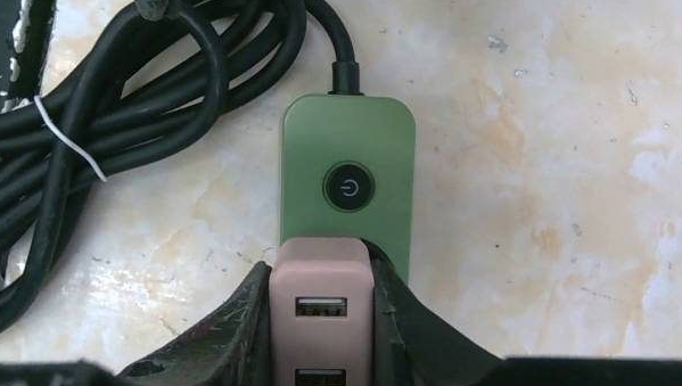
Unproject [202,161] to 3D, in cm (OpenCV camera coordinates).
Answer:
(-5.3, -1.2, 18.8)

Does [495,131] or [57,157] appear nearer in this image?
[57,157]

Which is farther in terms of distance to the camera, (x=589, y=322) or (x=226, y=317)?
(x=589, y=322)

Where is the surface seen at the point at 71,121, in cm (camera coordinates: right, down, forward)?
(-8.4, -2.2, 15.4)

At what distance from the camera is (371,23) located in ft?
0.631

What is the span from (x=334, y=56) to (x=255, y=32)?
0.101 ft

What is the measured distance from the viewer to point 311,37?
0.190m

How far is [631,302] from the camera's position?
0.217 meters

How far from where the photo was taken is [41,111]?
15.5cm

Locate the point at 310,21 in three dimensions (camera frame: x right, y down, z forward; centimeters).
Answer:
(-1.2, -6.6, 18.9)

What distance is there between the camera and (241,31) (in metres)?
0.175

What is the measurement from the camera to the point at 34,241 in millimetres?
164

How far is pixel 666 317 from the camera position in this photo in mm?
220

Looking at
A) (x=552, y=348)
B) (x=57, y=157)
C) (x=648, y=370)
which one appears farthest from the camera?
(x=552, y=348)

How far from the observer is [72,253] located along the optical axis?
185 mm

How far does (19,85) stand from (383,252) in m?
0.144

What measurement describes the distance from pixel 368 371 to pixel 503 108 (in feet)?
0.420

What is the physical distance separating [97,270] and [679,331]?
0.252 meters

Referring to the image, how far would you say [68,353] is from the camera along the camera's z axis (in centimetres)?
18.8

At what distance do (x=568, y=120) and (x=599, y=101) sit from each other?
16 millimetres

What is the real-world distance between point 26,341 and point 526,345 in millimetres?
203

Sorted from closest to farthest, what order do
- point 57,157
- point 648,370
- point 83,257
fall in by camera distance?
point 648,370
point 57,157
point 83,257

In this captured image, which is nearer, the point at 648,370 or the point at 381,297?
the point at 648,370
